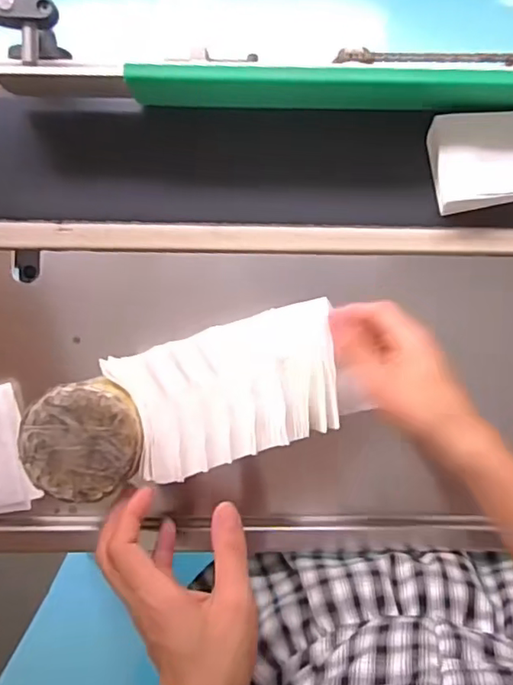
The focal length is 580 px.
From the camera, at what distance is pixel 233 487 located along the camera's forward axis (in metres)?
0.623

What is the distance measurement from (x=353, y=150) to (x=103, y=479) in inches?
15.00

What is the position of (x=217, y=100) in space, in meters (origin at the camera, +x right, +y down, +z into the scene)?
(-0.032, -0.209, 0.498)

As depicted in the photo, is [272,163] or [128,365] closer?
[128,365]

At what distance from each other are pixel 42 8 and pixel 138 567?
0.431m

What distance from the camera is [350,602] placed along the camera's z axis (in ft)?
1.392

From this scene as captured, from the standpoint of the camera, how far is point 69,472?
418 mm

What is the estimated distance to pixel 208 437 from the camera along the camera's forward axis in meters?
0.438

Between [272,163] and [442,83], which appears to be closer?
[442,83]

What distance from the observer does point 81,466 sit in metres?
0.418

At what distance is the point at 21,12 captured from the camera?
472 mm

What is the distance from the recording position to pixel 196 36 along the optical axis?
5.899ft

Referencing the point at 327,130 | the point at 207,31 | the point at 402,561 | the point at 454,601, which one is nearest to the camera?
the point at 454,601

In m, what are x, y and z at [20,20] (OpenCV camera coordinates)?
(-0.188, -0.260, 0.476)

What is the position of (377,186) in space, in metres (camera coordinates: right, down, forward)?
(0.125, -0.159, 0.579)

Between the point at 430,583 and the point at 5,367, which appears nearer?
the point at 430,583

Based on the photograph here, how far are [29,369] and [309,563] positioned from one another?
317 mm

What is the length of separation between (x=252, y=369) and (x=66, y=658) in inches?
53.88

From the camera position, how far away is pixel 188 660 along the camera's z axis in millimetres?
366

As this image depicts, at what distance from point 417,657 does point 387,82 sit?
0.442m

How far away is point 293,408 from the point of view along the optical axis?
1.427 ft

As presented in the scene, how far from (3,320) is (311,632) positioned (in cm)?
38.0

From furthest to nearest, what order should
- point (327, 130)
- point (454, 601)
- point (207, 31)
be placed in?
point (207, 31) > point (327, 130) > point (454, 601)
